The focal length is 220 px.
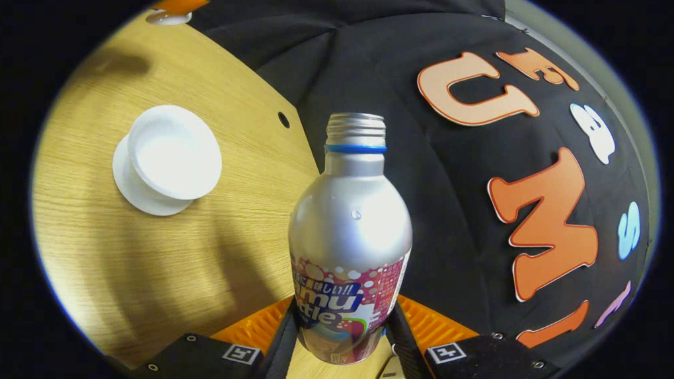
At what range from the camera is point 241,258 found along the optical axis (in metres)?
0.194

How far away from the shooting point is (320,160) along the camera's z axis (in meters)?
0.533

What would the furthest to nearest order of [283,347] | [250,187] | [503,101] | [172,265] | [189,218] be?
1. [503,101]
2. [250,187]
3. [189,218]
4. [172,265]
5. [283,347]

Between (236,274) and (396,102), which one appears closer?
(236,274)

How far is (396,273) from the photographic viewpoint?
8.6 cm

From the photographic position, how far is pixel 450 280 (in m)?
0.358

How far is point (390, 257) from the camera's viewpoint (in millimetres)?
80

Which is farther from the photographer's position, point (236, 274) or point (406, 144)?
point (406, 144)

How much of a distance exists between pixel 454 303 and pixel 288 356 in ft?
1.391

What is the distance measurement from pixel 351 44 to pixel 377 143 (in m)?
0.551

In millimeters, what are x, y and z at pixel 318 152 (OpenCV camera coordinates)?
(-48, -107, 536)

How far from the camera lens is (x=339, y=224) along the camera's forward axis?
3.08 inches

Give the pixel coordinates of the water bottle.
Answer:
(350, 226)

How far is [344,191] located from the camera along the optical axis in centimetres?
8.3

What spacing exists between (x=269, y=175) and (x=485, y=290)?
49.4cm

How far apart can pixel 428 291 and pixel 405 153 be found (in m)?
0.350

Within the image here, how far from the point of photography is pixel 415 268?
40.0 cm

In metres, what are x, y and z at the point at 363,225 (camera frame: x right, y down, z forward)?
(0.010, 0.015, 0.078)
